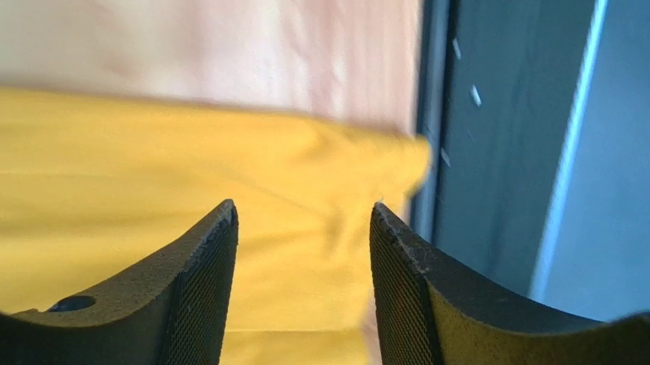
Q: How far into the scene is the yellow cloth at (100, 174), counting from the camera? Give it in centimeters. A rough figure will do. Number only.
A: 22
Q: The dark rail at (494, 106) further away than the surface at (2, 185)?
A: yes
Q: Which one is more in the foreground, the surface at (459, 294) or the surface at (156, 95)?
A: surface at (459, 294)
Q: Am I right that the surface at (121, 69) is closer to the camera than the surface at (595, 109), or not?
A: yes
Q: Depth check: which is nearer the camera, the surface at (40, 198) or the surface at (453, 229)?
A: surface at (40, 198)
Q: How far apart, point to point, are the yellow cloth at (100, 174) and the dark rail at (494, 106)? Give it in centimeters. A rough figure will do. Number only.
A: 24
